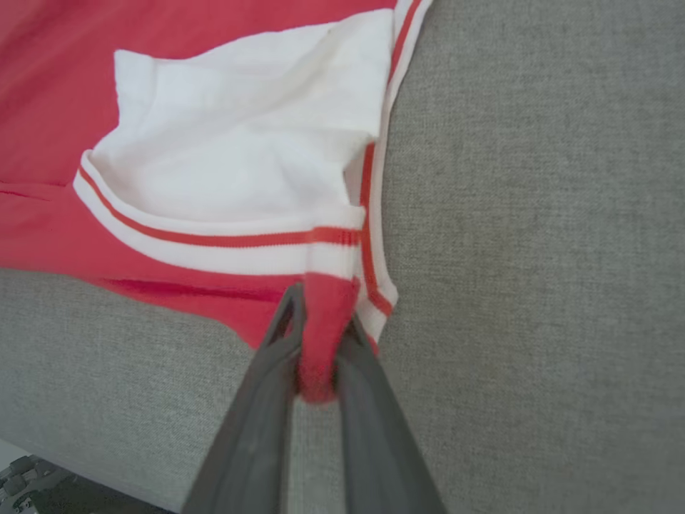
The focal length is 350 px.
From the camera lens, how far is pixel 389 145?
5.14 inches

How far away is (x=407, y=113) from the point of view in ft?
0.43

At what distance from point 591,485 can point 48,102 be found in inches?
11.95

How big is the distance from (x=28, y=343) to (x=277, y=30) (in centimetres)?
19.8

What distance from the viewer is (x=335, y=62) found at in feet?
0.43

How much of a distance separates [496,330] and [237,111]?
123 millimetres

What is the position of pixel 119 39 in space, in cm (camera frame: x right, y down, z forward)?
(-11.9, -11.6, 17.6)

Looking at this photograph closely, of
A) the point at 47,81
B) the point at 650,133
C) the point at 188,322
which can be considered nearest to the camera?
the point at 650,133

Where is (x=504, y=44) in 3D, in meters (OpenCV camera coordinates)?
(0.060, -0.079, 0.129)

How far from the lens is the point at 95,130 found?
0.561 feet

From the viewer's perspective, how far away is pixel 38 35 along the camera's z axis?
193 mm

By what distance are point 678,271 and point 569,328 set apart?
0.118 feet

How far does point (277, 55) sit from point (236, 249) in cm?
8.3

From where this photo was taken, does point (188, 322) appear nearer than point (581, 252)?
No

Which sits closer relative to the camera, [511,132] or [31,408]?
[511,132]

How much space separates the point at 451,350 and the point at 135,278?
127 mm

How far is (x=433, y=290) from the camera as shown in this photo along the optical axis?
0.404 ft

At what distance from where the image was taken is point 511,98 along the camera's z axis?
0.12 metres

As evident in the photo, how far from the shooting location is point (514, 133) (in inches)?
4.74

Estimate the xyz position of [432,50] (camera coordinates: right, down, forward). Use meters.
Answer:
(0.035, -0.080, 0.135)

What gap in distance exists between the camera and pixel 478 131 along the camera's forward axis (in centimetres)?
12.4

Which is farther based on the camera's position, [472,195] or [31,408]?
[31,408]

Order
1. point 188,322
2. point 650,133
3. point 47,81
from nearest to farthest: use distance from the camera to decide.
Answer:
point 650,133 → point 188,322 → point 47,81
